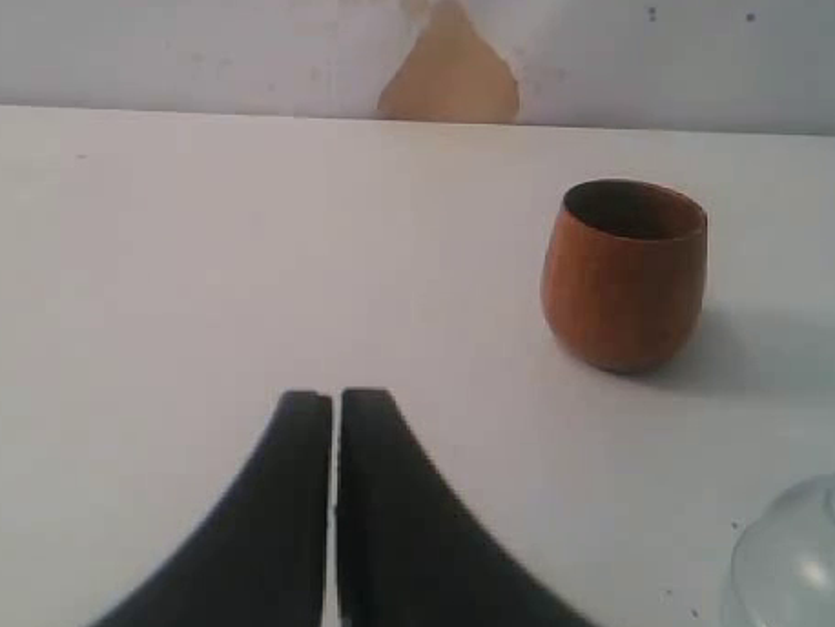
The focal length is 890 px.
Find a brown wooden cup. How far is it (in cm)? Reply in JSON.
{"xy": [624, 274], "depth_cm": 41.0}
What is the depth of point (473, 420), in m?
0.41
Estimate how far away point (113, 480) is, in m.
0.38
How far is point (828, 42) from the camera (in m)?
0.69
